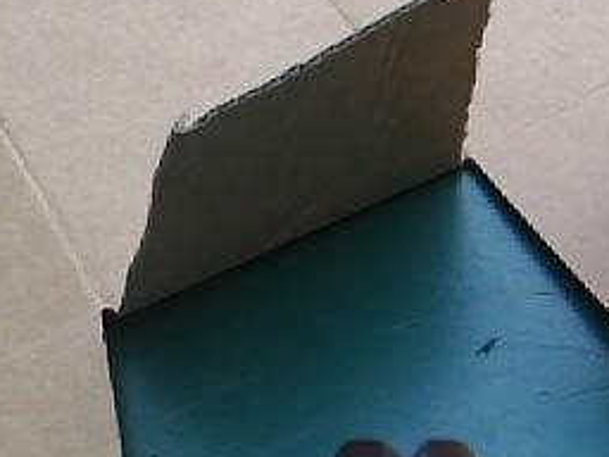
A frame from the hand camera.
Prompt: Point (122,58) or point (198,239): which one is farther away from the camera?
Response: point (122,58)

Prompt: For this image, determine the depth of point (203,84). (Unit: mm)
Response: 322

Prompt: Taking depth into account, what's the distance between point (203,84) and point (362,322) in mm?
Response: 85

